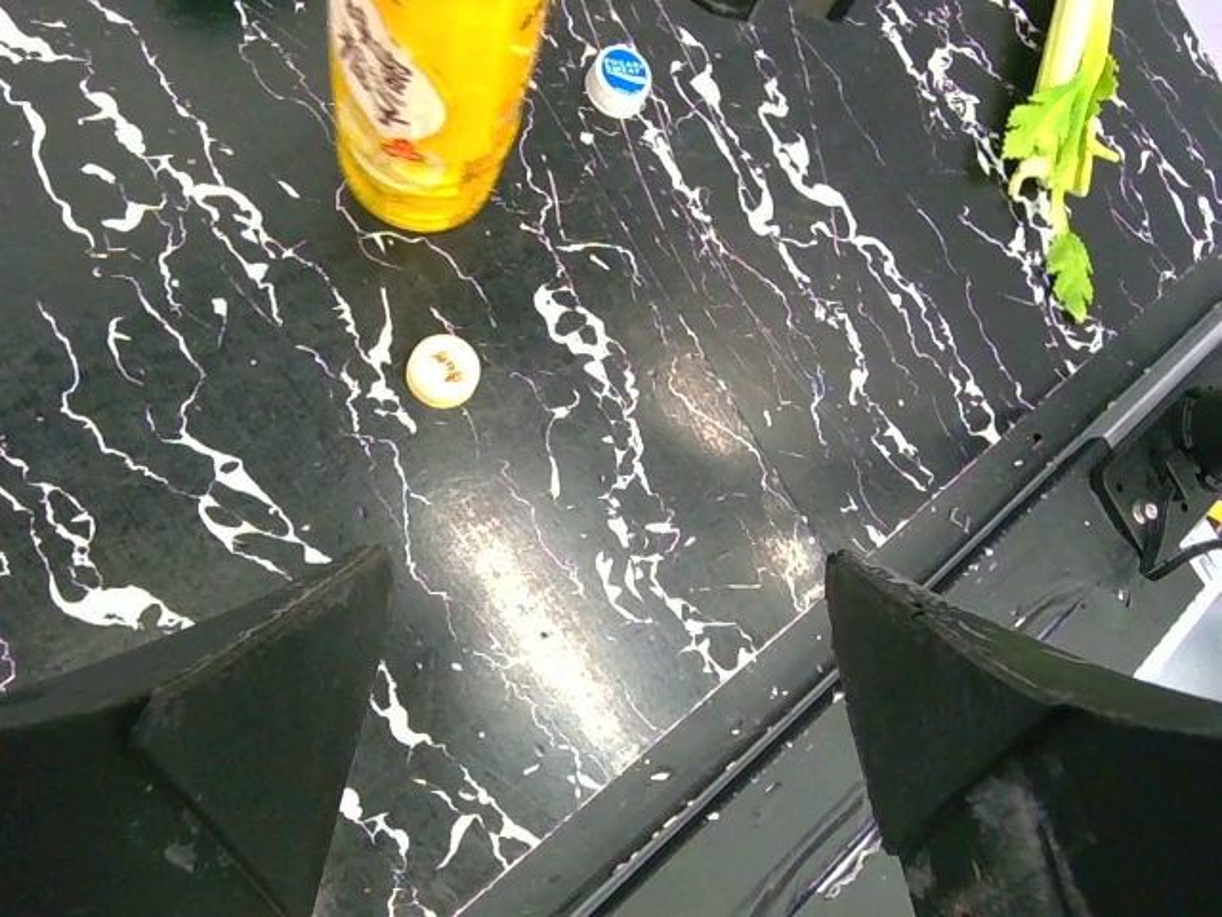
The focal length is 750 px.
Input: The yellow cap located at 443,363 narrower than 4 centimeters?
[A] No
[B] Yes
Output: [B]
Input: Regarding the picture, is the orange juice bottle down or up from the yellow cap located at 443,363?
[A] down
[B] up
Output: [B]
